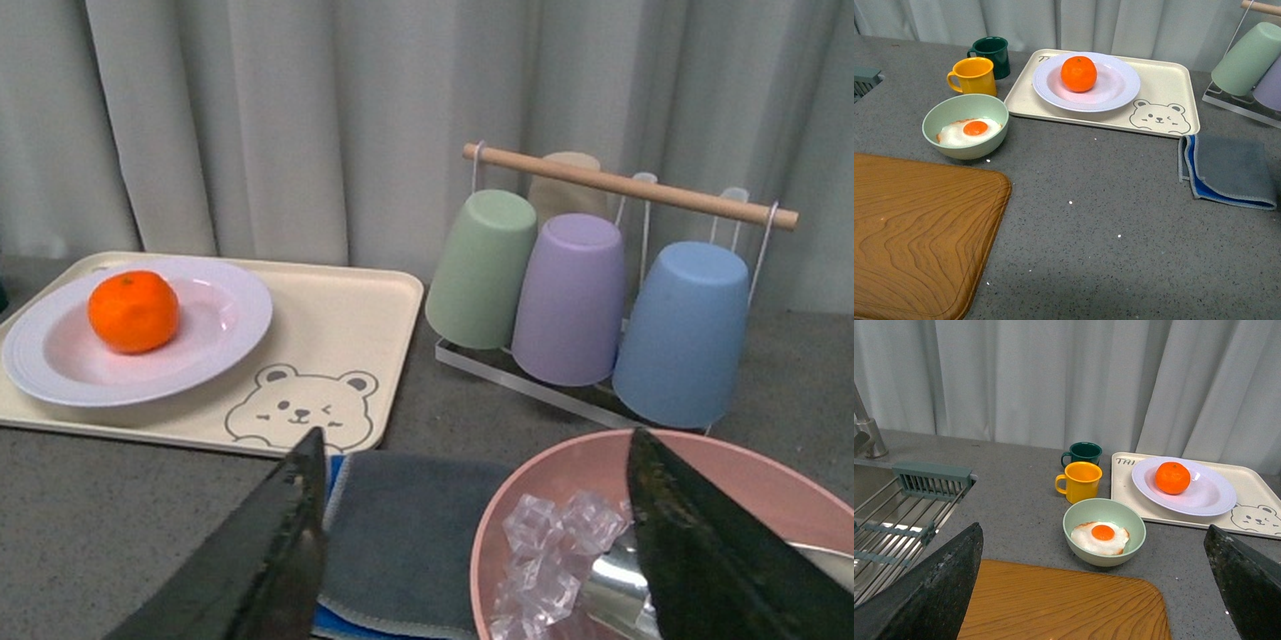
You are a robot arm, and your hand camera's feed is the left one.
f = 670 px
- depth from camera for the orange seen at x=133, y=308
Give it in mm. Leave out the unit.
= 573
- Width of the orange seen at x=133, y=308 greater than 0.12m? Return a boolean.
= False
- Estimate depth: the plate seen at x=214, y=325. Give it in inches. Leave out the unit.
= 25.3
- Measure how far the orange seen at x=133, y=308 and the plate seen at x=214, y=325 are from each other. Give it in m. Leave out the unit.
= 0.087
